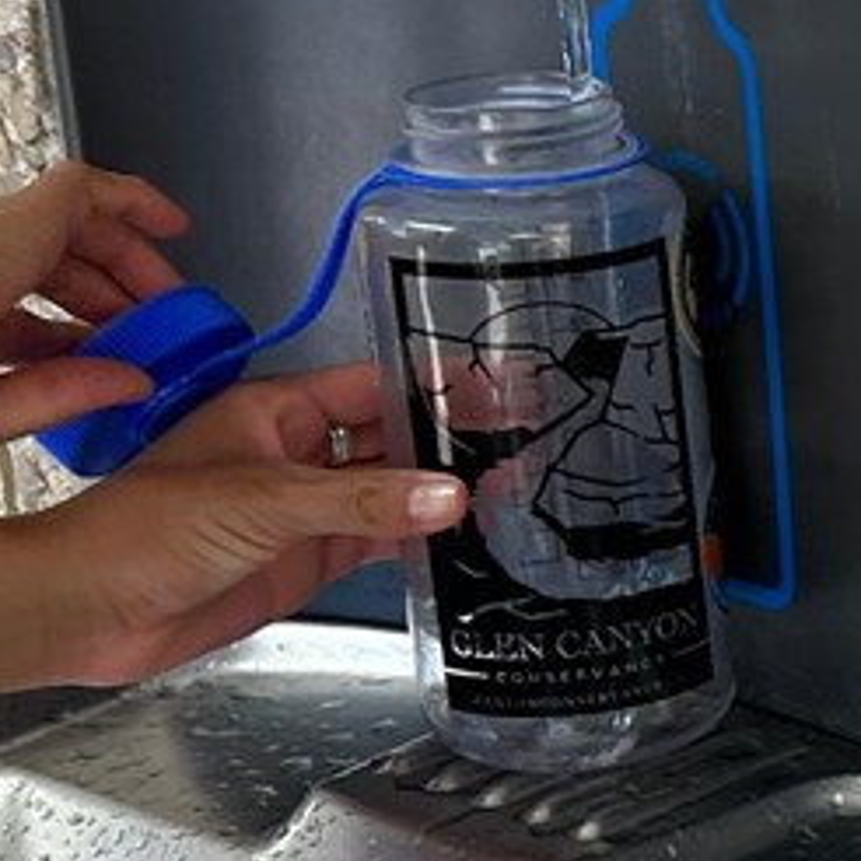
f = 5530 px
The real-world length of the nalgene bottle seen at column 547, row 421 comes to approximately 0.20 m.
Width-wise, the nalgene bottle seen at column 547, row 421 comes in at 0.09 m.
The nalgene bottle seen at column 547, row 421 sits 1.61 m from the camera.
